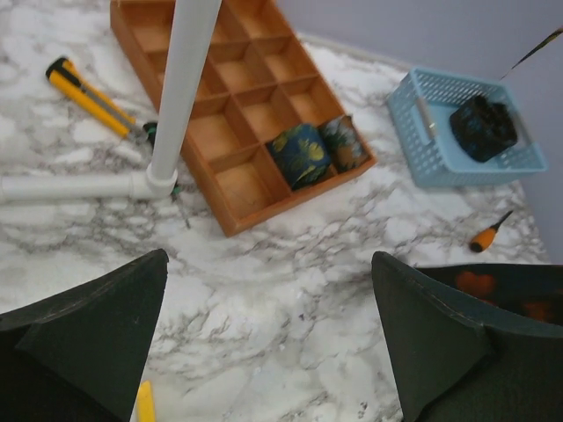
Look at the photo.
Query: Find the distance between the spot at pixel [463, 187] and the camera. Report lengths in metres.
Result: Maybe 0.681 m.
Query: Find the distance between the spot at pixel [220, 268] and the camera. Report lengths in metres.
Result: Maybe 0.425 m.
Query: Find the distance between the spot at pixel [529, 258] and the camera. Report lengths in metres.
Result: Maybe 0.684 m.
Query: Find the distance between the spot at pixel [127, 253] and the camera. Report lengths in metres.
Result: Maybe 0.387 m.
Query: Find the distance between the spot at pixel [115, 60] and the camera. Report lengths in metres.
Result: Maybe 0.470 m.
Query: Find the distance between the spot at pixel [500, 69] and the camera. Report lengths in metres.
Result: Maybe 0.840 m.
